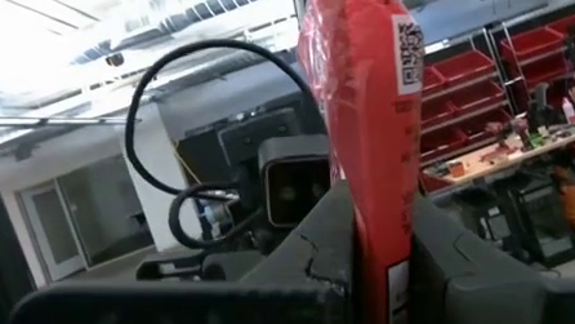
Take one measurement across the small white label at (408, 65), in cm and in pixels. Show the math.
Real size ≈ 1.3 cm
Edge pixels: (408, 16), (408, 93)
Apparent size = 93 − 16 = 77 px
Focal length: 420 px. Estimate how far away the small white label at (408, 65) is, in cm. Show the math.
Depth = focal length × real size / apparent size = 420 × 1.3 / 77 = 7.1 cm
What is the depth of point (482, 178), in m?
2.949
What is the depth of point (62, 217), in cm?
472.9
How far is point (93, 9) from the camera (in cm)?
371.5
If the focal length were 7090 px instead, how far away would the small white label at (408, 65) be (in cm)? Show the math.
Depth = focal length × real size / apparent size = 7090 × 1.3 / 77 = 119.7 cm
